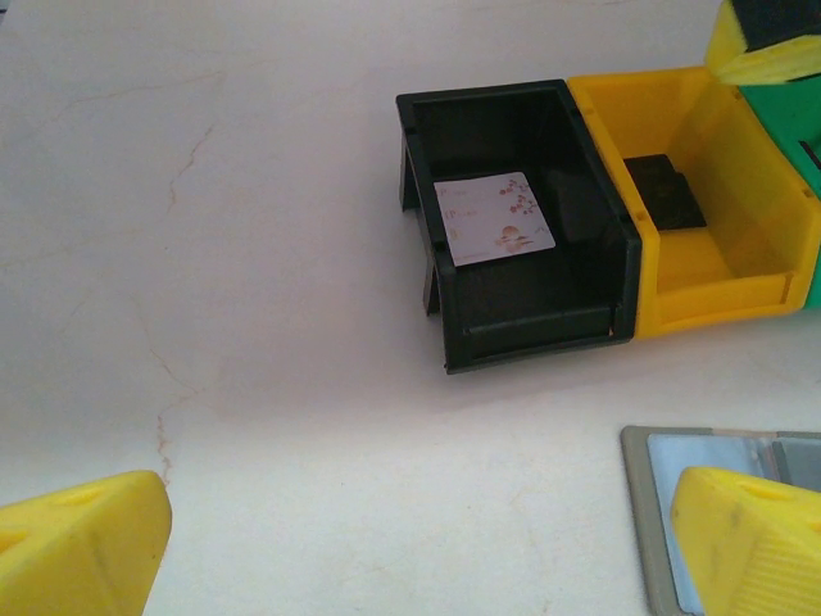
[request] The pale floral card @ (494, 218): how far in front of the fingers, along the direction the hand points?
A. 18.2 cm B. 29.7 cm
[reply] B. 29.7 cm
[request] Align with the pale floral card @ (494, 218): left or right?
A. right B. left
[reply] A. right
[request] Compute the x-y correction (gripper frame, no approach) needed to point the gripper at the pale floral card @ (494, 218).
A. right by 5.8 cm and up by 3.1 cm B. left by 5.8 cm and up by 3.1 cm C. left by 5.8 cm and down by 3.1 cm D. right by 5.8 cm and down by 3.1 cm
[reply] D. right by 5.8 cm and down by 3.1 cm
